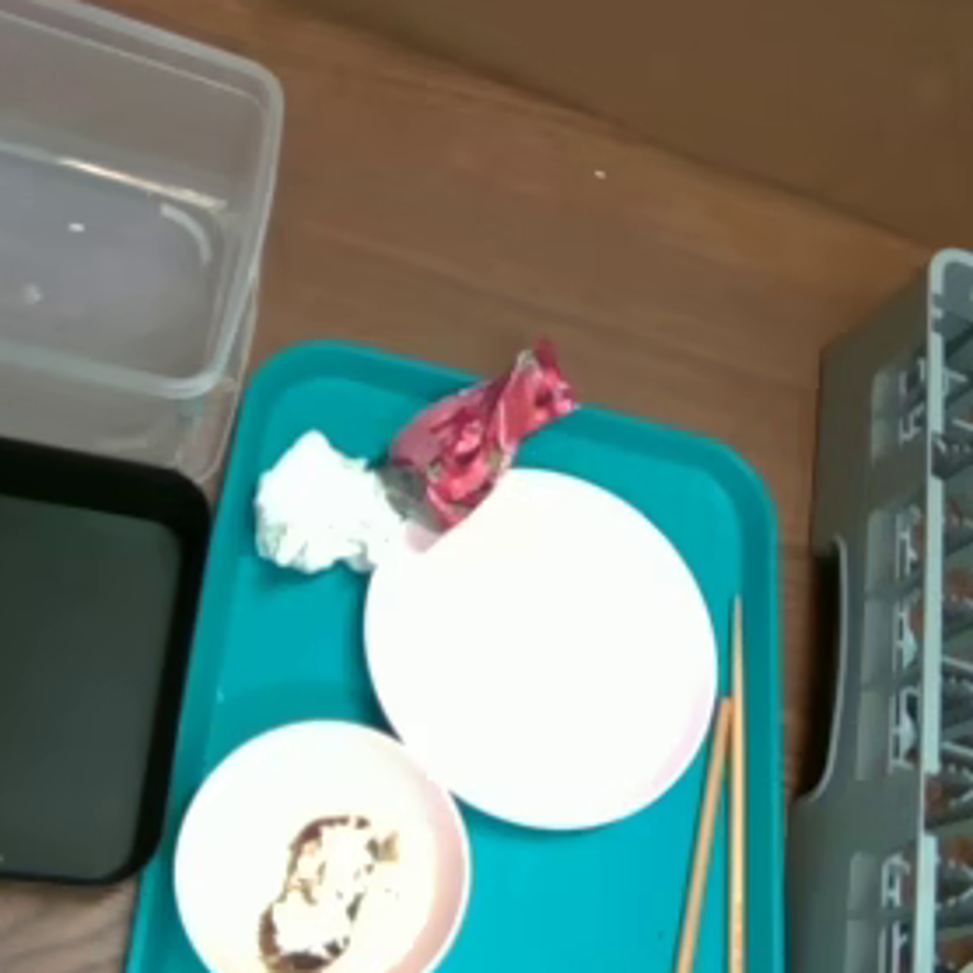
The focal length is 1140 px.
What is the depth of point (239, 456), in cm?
55.9
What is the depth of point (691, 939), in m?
0.556
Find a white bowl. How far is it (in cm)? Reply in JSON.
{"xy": [316, 768], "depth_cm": 49.1}
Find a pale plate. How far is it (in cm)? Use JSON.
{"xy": [544, 642], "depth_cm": 58.6}
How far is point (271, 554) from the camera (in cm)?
53.5
